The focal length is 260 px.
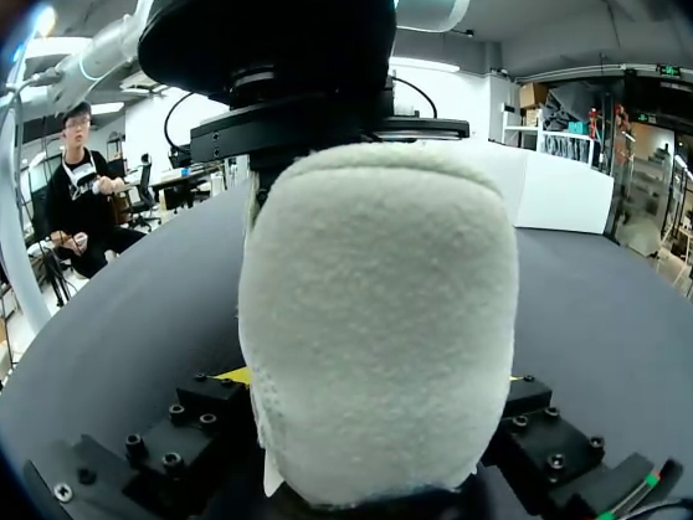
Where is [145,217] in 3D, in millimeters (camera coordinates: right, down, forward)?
(-3225, -695, 3233)

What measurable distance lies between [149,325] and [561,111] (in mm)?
4071

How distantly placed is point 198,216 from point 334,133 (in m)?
0.494

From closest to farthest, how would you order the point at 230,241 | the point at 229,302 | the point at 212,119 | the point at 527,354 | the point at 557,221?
the point at 212,119, the point at 527,354, the point at 229,302, the point at 230,241, the point at 557,221

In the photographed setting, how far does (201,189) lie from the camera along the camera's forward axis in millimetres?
3517

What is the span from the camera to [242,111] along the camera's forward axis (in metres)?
0.090

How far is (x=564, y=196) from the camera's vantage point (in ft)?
1.160

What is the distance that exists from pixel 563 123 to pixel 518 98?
1.802 metres

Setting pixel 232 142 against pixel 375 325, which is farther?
pixel 232 142

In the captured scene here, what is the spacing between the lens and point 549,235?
367mm

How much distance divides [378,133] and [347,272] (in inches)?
3.06

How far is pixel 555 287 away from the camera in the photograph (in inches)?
8.56

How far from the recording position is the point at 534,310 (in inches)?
7.34

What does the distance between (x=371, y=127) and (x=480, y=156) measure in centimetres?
51.2

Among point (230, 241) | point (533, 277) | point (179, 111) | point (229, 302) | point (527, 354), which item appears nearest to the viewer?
point (527, 354)

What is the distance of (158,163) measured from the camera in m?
3.648

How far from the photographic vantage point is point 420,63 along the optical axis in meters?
3.521

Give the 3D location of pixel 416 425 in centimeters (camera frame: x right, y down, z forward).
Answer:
(1.4, 3.4, 4.5)

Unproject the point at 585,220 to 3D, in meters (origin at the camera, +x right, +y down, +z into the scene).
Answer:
(0.500, -0.091, 0.373)

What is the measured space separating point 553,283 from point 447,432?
10.83 inches

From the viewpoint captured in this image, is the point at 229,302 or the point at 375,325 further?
the point at 229,302

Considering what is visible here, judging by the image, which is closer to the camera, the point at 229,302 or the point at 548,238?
the point at 229,302

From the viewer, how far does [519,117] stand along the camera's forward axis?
11.577 feet
